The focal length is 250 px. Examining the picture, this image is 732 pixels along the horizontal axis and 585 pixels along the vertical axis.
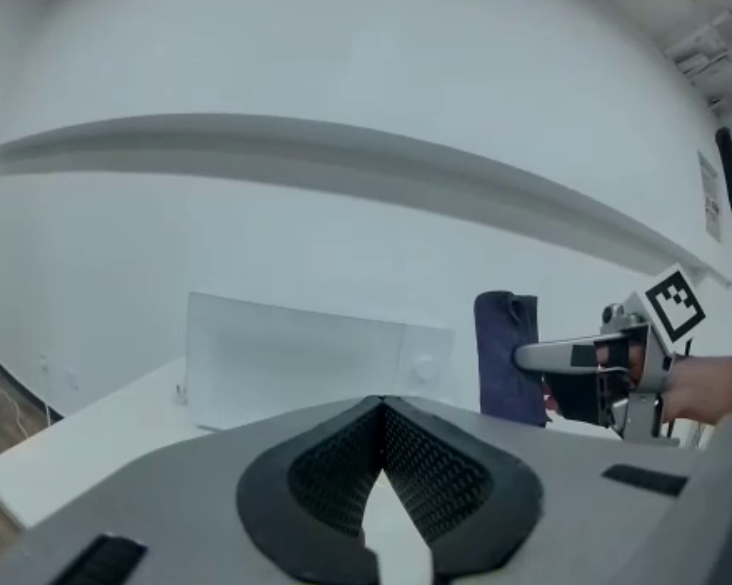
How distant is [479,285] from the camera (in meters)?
0.86

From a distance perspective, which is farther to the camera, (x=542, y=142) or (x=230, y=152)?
(x=230, y=152)

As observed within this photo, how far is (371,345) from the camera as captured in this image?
0.42 metres

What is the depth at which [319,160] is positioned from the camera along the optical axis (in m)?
0.80

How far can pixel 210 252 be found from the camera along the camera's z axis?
810 mm

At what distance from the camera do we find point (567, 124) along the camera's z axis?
2.127ft

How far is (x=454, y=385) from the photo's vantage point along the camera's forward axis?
88.1cm

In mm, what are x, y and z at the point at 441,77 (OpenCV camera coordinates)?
(234, -685, 620)

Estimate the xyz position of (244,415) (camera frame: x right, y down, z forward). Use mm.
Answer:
(-215, 220, 405)

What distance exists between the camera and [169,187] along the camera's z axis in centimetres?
78.3

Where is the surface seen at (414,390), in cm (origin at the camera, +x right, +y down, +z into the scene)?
(8.5, 17.8, 43.4)

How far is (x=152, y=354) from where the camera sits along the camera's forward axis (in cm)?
83.2

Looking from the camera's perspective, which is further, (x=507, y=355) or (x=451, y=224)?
(x=451, y=224)

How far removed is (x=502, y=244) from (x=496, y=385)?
78.0cm

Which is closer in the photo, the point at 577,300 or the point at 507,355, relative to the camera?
the point at 507,355

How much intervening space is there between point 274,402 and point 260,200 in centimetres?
67.2

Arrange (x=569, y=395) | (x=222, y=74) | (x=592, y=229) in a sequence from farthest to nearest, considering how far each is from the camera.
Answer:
(x=592, y=229)
(x=222, y=74)
(x=569, y=395)

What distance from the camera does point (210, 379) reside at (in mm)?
392

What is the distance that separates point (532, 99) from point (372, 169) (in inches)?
25.35

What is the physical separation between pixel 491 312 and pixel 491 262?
27.68 inches

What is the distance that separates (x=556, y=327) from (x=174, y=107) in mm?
1645

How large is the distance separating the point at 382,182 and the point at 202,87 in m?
0.70

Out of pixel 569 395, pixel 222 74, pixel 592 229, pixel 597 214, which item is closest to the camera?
pixel 569 395
